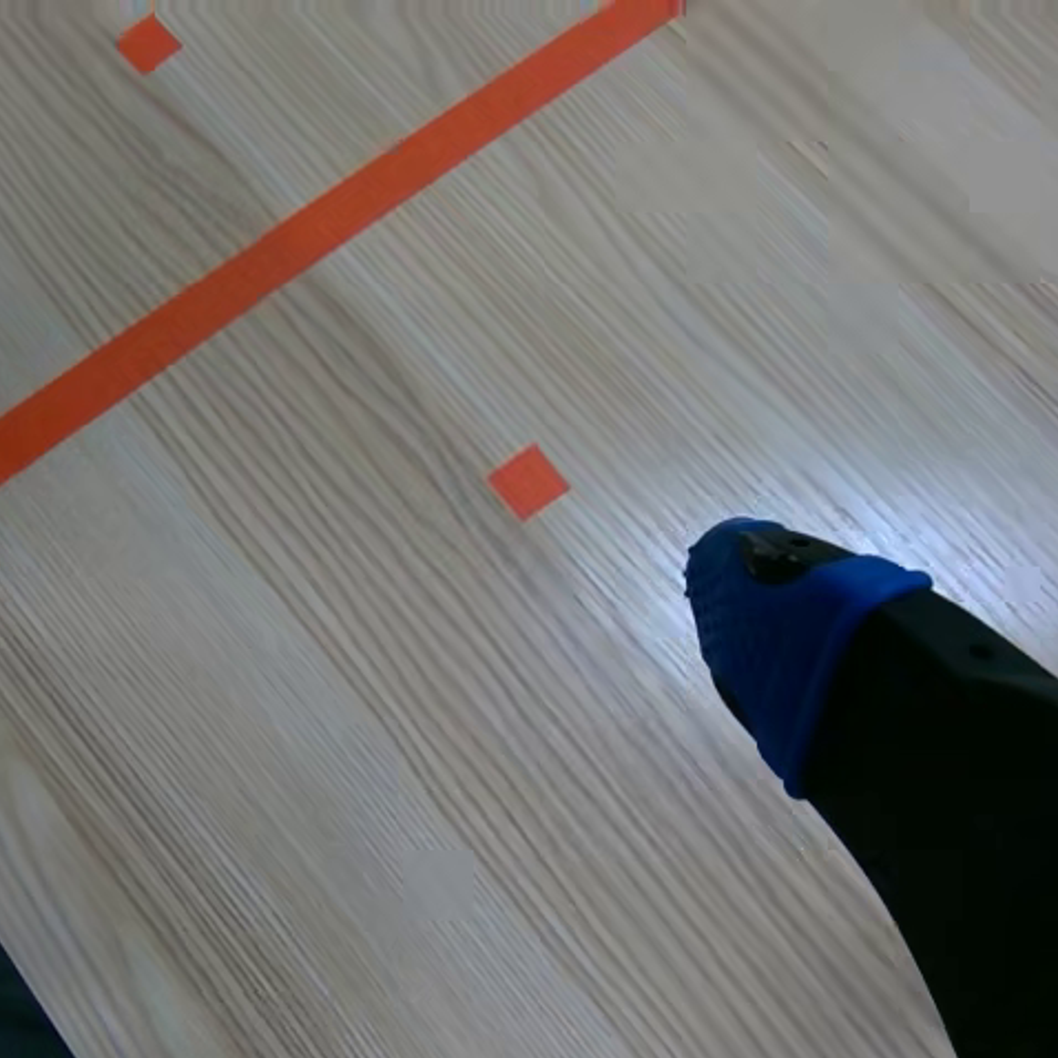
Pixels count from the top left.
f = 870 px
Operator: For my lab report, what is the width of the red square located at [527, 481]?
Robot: 2.0 centimetres
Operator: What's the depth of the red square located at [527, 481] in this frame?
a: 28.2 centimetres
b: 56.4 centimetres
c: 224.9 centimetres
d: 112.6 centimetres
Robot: a
